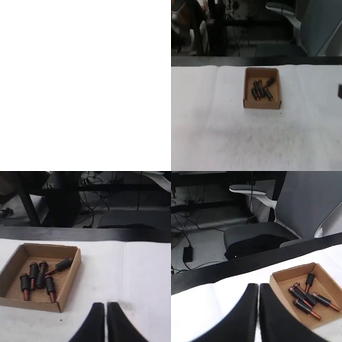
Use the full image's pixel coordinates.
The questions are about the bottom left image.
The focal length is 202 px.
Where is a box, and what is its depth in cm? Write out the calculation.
Location: (26, 302)
Edges: (0, 271), (74, 280)
Size in pixels = √((74 − 0)² + (280 − 271)²) = 75 px
Physical size ≈ 16.1 cm
Depth = focal length × physical size / size in pixels = 202 × 16.1 / 75 = 43.4 cm
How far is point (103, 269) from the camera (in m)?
0.48
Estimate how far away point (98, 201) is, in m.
2.09
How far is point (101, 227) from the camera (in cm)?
110.1
